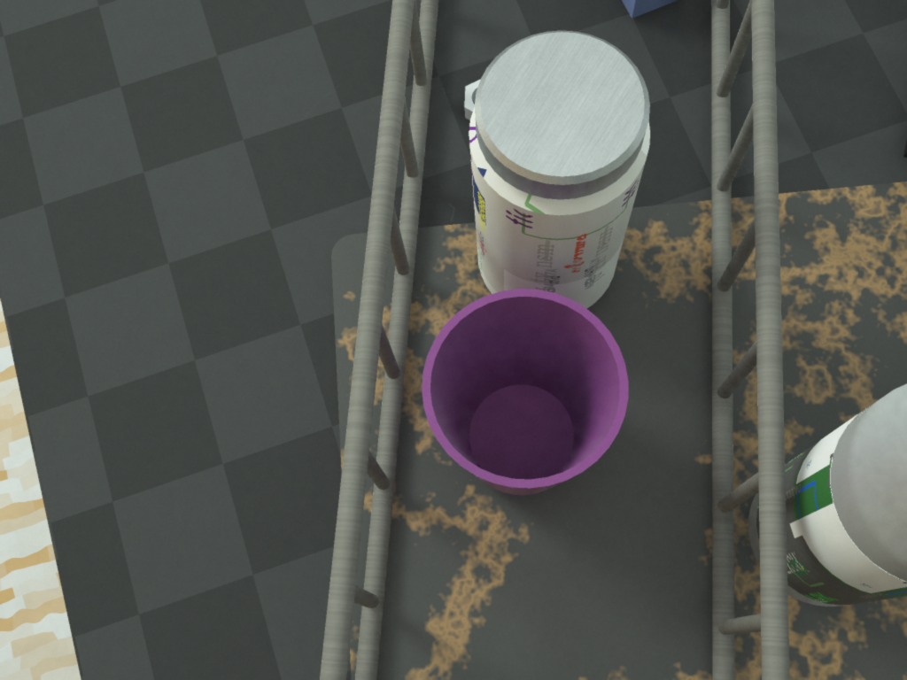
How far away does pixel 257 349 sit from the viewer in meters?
0.460

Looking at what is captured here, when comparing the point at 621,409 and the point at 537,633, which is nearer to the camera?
the point at 621,409

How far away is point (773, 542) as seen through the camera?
1.089ft

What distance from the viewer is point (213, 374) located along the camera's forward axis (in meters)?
0.457

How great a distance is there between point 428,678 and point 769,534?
0.515ft

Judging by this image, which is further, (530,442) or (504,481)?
(530,442)

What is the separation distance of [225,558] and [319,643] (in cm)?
5.4

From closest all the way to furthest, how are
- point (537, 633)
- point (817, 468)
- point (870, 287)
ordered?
point (817, 468)
point (537, 633)
point (870, 287)

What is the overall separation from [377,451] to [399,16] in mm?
179

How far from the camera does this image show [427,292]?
46.2 cm

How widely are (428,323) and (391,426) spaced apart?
0.053 meters

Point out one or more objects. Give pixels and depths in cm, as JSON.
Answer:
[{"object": "cup", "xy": [524, 390], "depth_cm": 44.2}]

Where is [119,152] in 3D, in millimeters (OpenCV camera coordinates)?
(-163, -92, 494)

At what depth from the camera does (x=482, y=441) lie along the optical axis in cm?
43.6

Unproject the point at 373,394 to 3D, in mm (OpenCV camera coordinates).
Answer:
(-28, 19, 357)

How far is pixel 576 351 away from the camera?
0.390m

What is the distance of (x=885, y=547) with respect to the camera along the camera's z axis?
291mm

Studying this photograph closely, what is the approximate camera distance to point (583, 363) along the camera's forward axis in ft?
1.283
